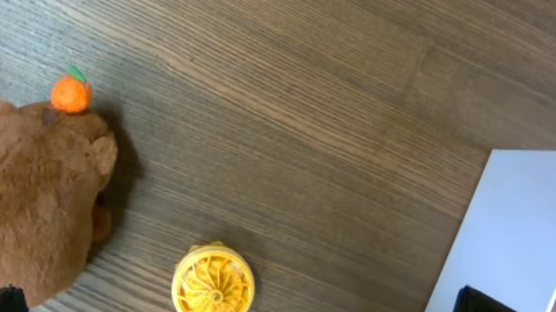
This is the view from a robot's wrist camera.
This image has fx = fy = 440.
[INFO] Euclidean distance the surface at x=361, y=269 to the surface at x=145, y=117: 181 millimetres
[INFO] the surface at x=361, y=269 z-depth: 316 millimetres
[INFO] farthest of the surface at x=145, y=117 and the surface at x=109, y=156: the surface at x=145, y=117
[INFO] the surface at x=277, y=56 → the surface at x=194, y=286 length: 159 millimetres
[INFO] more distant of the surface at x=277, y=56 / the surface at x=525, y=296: the surface at x=277, y=56
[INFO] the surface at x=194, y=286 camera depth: 267 millimetres
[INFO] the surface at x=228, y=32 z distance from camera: 292 millimetres
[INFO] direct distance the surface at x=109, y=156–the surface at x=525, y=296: 238 millimetres
